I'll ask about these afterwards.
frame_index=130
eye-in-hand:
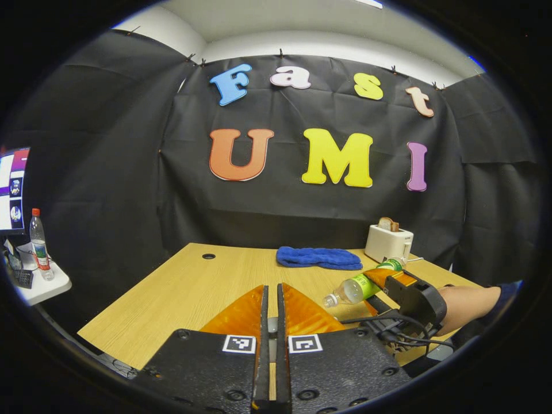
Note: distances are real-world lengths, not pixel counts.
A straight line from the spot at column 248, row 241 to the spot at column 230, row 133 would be 58.8 cm long.
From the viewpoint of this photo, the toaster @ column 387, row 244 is 58.4 cm away.
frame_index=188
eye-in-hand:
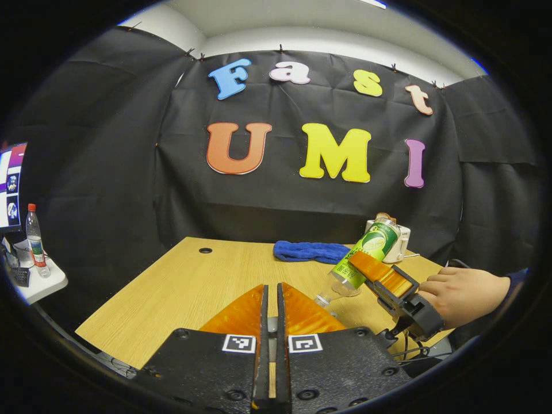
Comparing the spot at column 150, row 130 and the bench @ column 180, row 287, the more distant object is the spot at column 150, row 130.
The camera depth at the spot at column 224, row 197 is 77.8 cm.
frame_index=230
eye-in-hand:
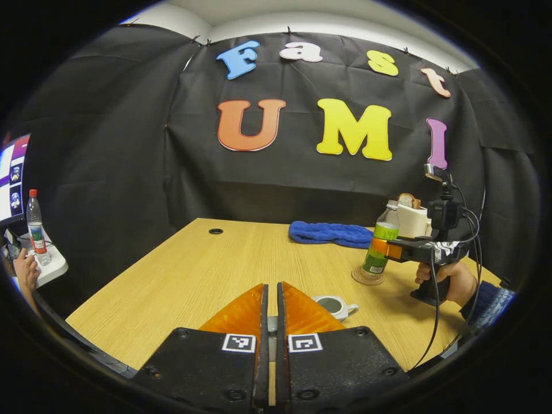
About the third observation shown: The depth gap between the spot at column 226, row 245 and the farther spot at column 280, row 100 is 16.4 cm.
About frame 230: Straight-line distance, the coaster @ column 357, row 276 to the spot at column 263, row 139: 65.8 cm.
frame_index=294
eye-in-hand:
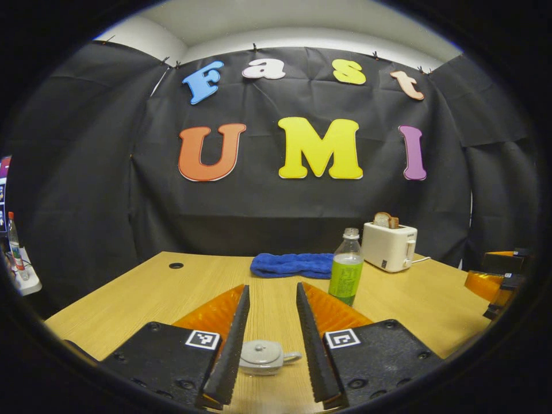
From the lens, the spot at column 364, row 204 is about 64.6 cm away.
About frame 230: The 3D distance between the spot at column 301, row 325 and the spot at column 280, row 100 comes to 86.6 cm.
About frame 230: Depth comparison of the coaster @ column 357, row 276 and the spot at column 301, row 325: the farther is the coaster @ column 357, row 276.
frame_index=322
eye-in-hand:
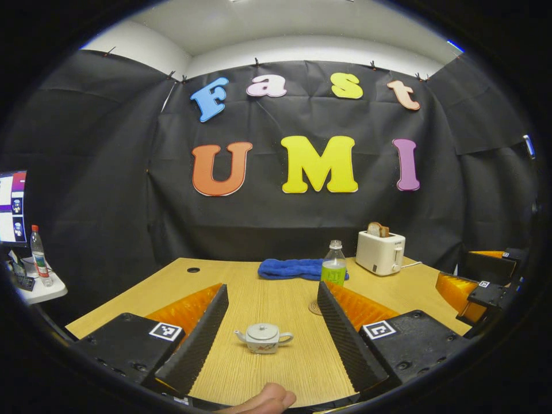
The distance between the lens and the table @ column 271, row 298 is 45.3 cm.
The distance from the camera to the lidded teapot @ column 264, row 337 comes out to 20.5 cm.
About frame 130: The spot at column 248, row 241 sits 79.5 cm from the camera.
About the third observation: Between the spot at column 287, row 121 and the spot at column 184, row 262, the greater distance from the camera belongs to the spot at column 287, row 121.
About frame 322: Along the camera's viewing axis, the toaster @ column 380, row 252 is 52.3 cm out.
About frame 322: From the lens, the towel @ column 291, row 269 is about 60.7 cm away.
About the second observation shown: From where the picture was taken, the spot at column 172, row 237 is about 79.0 cm away.
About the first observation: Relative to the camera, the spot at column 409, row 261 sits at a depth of 61.1 cm.
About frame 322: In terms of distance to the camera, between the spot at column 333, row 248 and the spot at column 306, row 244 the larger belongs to the spot at column 306, row 244.
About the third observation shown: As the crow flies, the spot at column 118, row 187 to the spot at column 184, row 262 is 48.6 cm.
